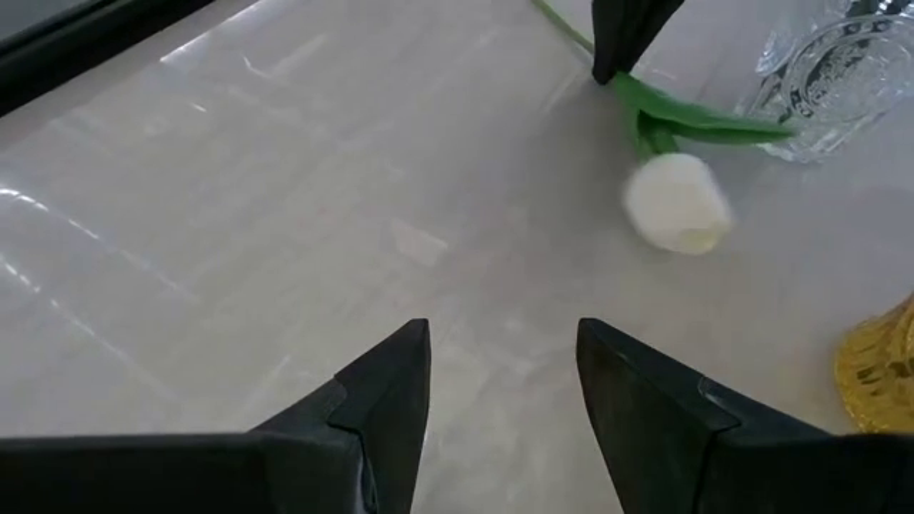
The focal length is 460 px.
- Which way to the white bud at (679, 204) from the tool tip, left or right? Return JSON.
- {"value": "right"}
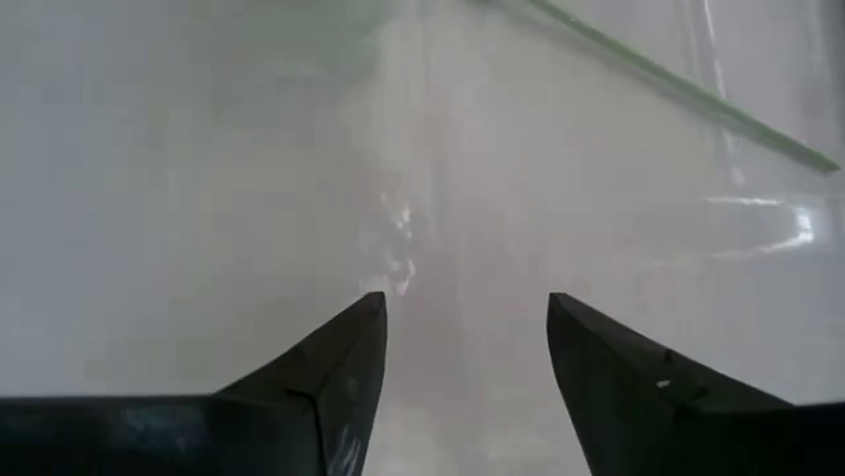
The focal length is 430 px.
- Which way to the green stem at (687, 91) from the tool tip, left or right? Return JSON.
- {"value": "right"}
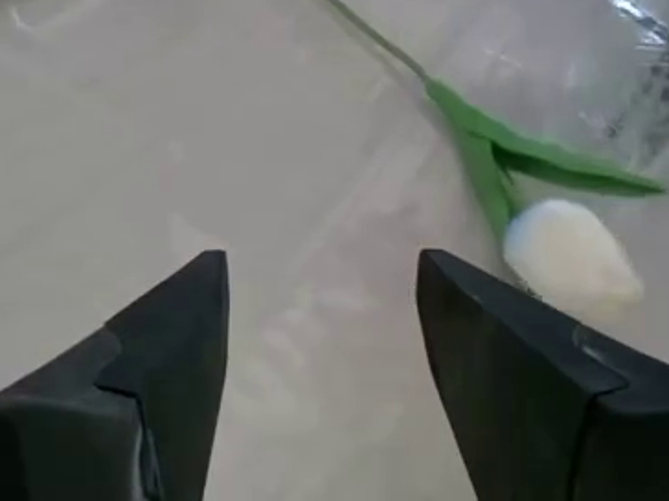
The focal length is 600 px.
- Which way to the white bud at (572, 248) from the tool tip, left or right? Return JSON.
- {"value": "right"}
